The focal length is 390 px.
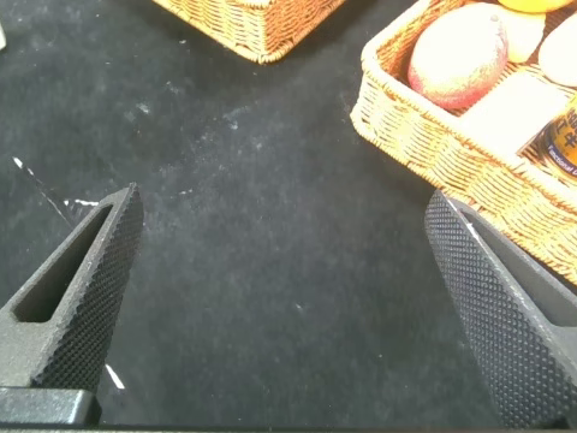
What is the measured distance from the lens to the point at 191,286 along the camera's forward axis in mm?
285

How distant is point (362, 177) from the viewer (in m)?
0.321

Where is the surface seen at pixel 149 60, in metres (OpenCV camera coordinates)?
(-0.141, -0.158, 0.387)

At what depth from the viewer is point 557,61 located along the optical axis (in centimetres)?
33.5

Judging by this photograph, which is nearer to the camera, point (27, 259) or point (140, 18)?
point (27, 259)

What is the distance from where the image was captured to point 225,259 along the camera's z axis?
0.964ft

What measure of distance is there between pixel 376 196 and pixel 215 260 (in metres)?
0.135

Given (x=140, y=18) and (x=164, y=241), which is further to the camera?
(x=140, y=18)

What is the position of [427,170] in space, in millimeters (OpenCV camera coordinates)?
(106, -36, 312)

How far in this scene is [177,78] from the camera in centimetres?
37.5

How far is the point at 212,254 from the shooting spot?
0.296 metres

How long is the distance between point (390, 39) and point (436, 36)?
36mm

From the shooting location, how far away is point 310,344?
0.874ft

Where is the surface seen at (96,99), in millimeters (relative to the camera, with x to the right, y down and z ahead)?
(-188, -115, 367)

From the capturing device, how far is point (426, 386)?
10.00 inches

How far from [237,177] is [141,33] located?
215mm

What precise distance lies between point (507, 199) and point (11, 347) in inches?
11.30

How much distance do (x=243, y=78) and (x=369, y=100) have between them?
12.7cm

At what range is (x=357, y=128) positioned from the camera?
34.0cm

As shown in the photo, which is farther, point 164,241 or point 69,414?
point 164,241

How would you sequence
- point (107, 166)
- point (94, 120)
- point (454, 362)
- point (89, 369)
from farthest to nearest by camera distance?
point (94, 120)
point (107, 166)
point (454, 362)
point (89, 369)

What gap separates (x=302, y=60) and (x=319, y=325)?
0.816ft

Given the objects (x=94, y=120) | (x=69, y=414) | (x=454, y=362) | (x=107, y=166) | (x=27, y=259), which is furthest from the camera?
(x=94, y=120)
